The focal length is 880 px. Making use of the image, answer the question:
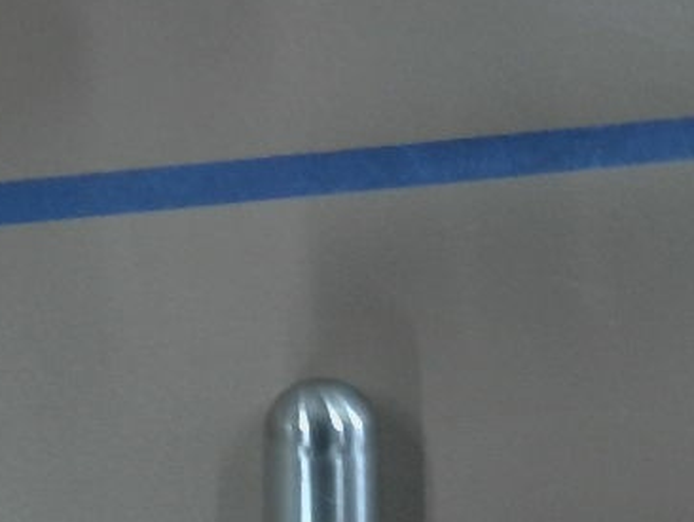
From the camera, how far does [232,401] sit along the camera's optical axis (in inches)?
7.79

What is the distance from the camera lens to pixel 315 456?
18.2 cm

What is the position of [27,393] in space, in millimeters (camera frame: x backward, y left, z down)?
(-195, 71, 30)

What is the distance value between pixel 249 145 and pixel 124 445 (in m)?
0.073

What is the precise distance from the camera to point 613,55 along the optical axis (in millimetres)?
202

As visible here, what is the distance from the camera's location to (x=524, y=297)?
0.201 m

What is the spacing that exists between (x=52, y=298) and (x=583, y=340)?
0.120 metres

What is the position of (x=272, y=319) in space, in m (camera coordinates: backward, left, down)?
(-0.198, 0.017, 0.013)

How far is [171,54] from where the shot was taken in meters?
0.197

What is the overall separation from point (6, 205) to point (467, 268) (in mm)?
105

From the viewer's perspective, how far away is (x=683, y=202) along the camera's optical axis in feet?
0.666

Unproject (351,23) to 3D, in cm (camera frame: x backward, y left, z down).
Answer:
(-19.9, -0.1, -5.4)

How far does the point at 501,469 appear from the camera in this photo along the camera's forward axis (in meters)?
0.201

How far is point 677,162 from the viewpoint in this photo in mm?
203

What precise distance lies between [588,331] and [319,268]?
62mm

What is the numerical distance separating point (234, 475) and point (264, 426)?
1.3cm

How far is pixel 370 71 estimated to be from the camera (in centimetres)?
19.9

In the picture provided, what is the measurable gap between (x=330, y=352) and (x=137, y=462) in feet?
0.163
